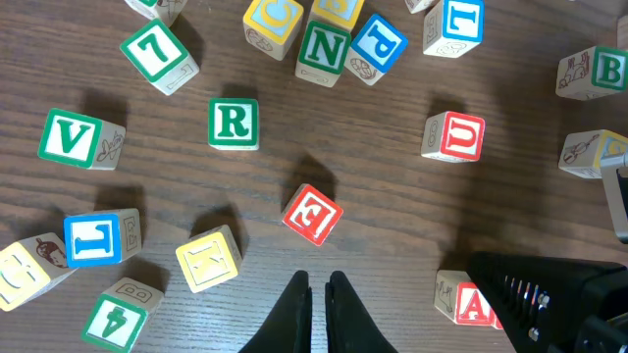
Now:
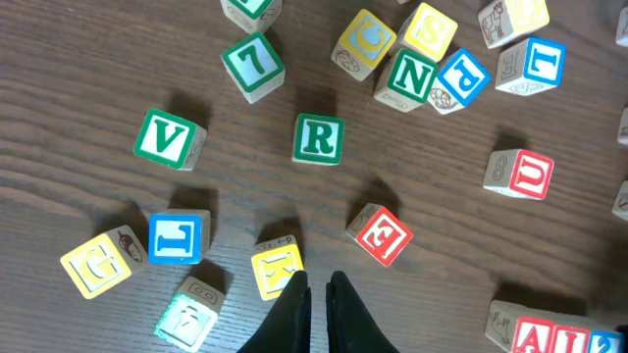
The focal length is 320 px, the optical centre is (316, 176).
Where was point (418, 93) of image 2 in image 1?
[332, 65]
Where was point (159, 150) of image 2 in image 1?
[65, 151]
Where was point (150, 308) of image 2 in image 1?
[87, 314]
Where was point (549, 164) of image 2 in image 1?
[479, 123]
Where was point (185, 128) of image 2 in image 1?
[91, 126]
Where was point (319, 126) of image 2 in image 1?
[231, 110]
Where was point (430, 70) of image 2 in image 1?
[343, 39]
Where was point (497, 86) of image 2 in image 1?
[424, 51]
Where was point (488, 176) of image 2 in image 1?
[424, 143]
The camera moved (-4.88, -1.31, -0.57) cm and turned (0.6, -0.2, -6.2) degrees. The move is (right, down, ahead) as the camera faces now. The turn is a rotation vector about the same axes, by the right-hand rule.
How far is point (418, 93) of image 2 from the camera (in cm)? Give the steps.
In image 1: (332, 65)
Lens distortion: small
With the camera's turn undone = (332, 65) rotated by (-0.6, 0.2, 6.2) degrees = (345, 71)
Disparity in x = 345 - 418 = -73 px
Pixels from centre = 345 - 316 = 29 px
Depth = (focal length * move right - pixels from centre * move ahead) / disparity = (320 * (-4.88) - 29 * (-0.57)) / (-73) = (-1561.6 - (-16.53)) / (-73) = -1545.07 / (-73) = 21.2 cm
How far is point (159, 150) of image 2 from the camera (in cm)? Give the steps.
In image 1: (65, 151)
Lens distortion: small
With the camera's turn undone = (65, 151) rotated by (-0.6, 0.2, 6.2) degrees = (71, 128)
Disparity in x = 71 - 159 = -88 px
Pixels from centre = 71 - 316 = -245 px
Depth = (focal length * move right - pixels from centre * move ahead) / disparity = (320 * (-4.88) - (-245) * (-0.57)) / (-88) = (-1561.6 - 139.65) / (-88) = -1701.25 / (-88) = 19.3 cm
